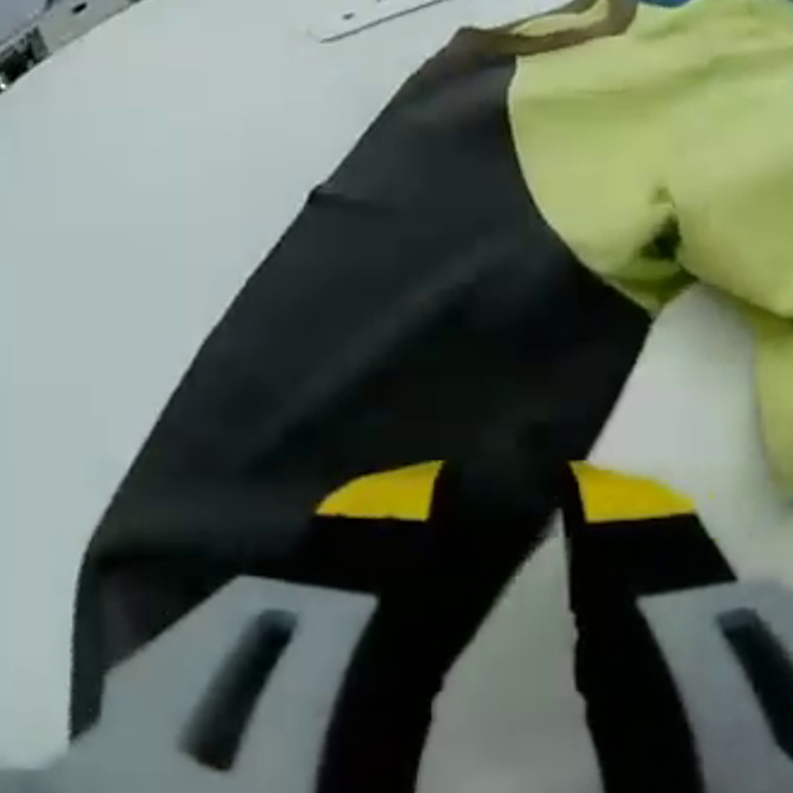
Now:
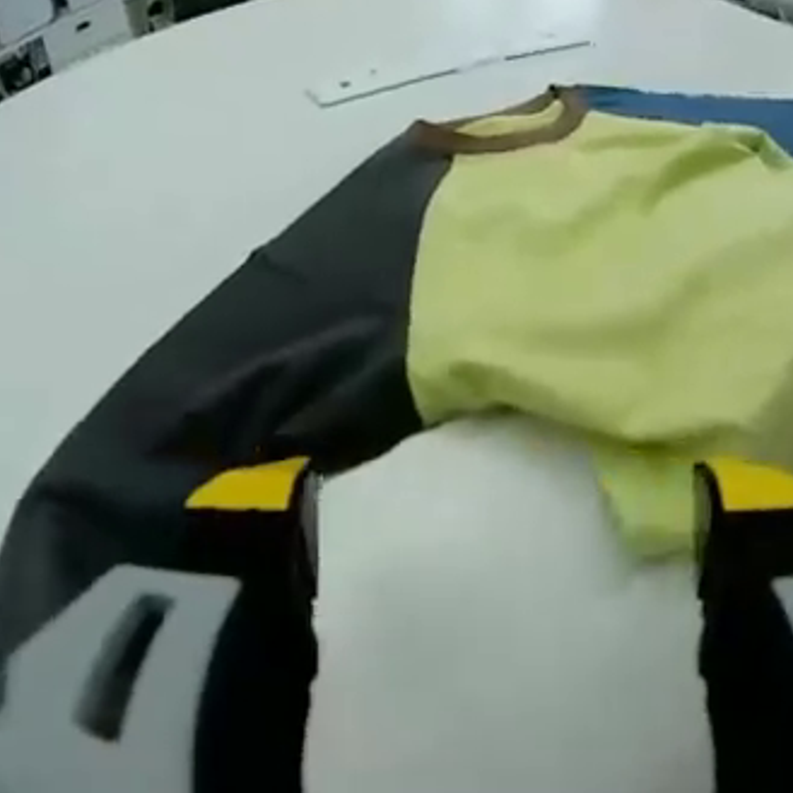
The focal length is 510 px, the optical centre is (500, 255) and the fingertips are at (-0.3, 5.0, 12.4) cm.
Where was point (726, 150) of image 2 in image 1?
[791, 25]
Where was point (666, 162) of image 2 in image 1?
[732, 41]
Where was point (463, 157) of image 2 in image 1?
[525, 58]
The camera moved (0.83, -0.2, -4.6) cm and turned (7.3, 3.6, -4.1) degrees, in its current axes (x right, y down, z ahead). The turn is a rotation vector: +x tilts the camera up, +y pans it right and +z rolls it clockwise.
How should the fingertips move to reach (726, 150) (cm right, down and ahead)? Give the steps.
Same point in image 1: (791, 25)
Lens distortion: too large to triangulate
Depth ~ 27.9 cm
Right of the camera ~ 13.5 cm
Down from the camera ~ -6.3 cm
From the fingertips = (right, down, depth) - fingertips = (13.5, -6.3, 27.9) - (-0.3, 5.0, 12.4) = (13.8, -11.3, 15.5) cm
Between the fingers? no
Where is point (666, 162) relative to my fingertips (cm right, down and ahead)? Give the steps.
Same point in image 1: (732, 41)
Lens distortion: too large to triangulate
Depth ~ 27.8 cm
Right of the camera ~ 9.5 cm
Down from the camera ~ -5.3 cm
From the fingertips = (right, down, depth) - fingertips = (9.5, -5.3, 27.8) - (-0.3, 5.0, 12.4) = (9.8, -10.3, 15.4) cm
Between the fingers? no
